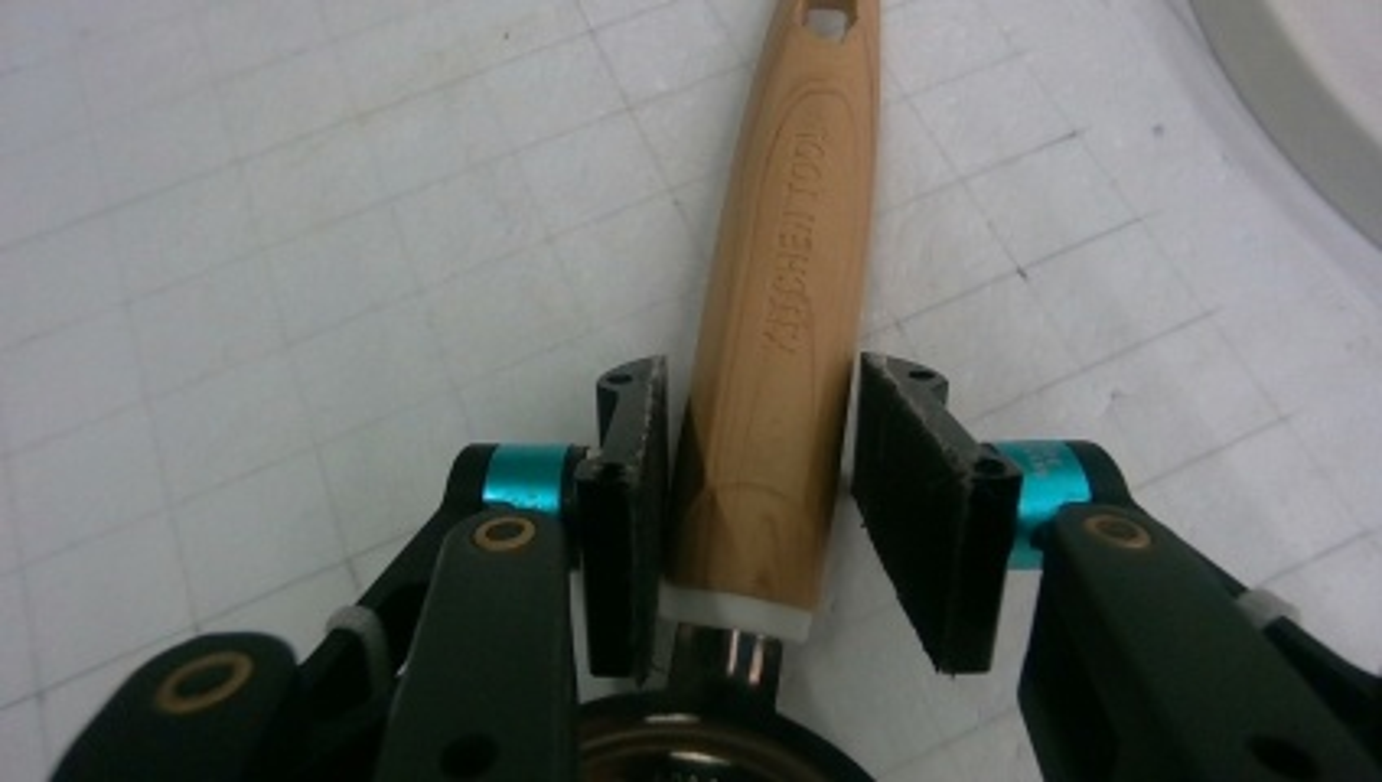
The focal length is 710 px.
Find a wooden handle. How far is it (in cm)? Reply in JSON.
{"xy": [793, 294], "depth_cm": 9.1}
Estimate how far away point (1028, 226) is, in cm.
12.2
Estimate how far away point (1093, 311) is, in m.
0.117
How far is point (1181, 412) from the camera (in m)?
0.112
